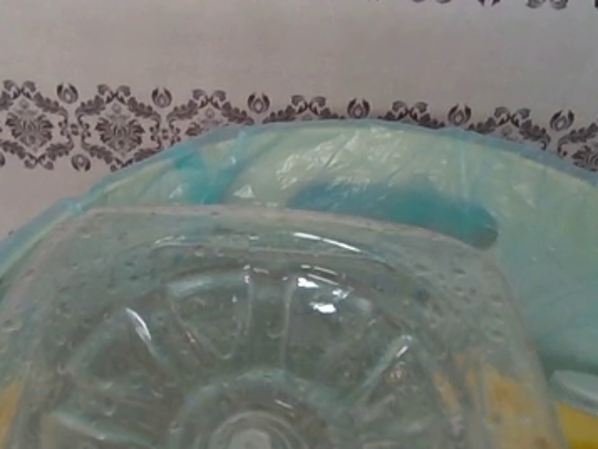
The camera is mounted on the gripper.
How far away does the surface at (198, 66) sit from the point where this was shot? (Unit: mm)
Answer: ~377mm
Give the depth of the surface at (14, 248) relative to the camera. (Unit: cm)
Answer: ~20.7cm
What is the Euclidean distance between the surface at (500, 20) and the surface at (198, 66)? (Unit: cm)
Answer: ~16.8cm
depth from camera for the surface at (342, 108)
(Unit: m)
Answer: ~0.395m
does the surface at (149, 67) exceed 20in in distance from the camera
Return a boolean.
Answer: False
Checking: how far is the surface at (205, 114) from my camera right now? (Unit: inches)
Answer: ~15.8in
